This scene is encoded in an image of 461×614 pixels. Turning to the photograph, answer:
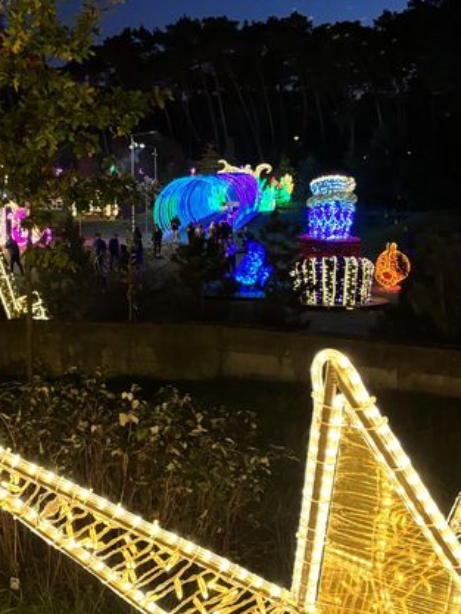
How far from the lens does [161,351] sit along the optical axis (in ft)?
29.2

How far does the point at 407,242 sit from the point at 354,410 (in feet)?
71.9

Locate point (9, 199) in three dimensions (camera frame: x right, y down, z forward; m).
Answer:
(-1.75, -0.85, 7.16)

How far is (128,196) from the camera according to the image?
284 inches

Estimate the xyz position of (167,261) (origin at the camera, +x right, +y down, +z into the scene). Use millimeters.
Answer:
(-1478, -1066, 21367)

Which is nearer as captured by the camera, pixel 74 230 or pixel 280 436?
pixel 280 436

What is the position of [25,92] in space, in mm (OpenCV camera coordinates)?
(-1523, -1602, 6673)

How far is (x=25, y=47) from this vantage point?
6.57 meters

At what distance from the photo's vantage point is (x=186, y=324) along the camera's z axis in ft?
28.9

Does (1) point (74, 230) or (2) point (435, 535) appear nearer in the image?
(2) point (435, 535)

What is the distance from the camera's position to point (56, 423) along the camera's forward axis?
5261 millimetres

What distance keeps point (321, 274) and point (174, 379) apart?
7.36m

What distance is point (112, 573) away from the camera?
195 cm

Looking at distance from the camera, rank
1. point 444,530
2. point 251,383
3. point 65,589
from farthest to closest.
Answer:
1. point 251,383
2. point 65,589
3. point 444,530

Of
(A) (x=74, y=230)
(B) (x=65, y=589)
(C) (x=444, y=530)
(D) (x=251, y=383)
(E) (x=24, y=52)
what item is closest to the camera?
(C) (x=444, y=530)

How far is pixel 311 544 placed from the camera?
1937mm

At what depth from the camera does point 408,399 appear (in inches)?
306

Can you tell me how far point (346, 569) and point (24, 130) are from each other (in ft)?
18.1

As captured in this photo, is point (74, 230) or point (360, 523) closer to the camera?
point (360, 523)

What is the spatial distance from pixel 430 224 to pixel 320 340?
81.4 ft

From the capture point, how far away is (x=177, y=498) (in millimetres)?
5022

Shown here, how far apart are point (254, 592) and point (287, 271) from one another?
11809 millimetres

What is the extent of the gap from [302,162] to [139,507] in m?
36.6
